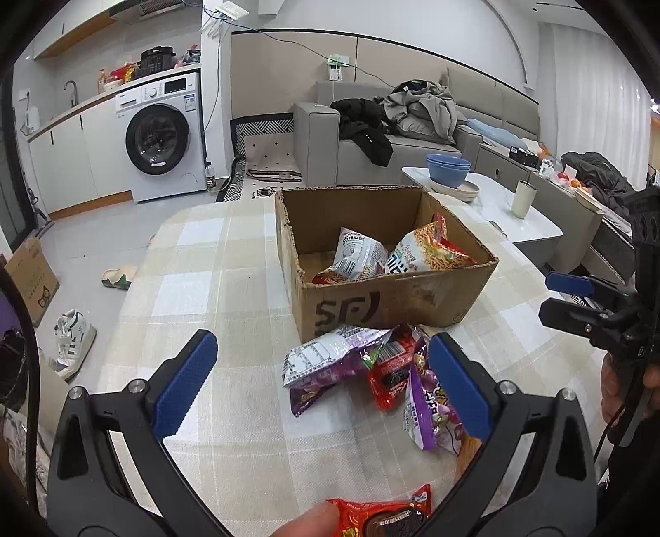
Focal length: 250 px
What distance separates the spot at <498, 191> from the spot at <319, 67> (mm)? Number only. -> 2153
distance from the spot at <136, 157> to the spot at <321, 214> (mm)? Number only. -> 2024
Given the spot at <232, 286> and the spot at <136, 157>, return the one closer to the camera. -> spot at <232, 286>
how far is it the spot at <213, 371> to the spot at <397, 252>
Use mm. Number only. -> 259
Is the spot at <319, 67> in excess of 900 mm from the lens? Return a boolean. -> true
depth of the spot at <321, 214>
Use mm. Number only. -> 390
